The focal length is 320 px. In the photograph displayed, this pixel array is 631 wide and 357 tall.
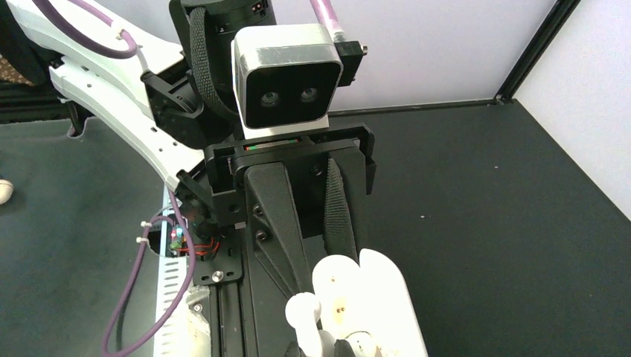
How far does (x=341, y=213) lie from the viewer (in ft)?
0.55

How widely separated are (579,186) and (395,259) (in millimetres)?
451

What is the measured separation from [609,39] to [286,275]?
822mm

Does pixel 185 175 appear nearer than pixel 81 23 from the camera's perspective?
No

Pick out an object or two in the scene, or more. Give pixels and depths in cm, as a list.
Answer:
- earbud (303, 312): 11.6 cm

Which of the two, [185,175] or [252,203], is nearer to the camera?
[252,203]

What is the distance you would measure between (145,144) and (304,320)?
34.5 cm

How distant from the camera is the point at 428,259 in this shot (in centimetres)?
51.8

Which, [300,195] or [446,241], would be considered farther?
[446,241]

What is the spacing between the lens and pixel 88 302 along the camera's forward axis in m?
0.43

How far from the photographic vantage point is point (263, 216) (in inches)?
6.89

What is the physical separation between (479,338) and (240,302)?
1.118 feet

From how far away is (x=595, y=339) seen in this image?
46.3 cm

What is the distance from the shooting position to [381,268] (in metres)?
0.15

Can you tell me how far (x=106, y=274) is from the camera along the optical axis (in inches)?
17.90

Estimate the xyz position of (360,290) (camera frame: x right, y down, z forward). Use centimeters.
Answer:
(2.3, 5.2, 15.1)

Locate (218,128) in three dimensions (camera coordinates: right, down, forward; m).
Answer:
(-0.081, -0.044, 0.278)

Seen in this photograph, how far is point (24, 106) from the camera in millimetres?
633
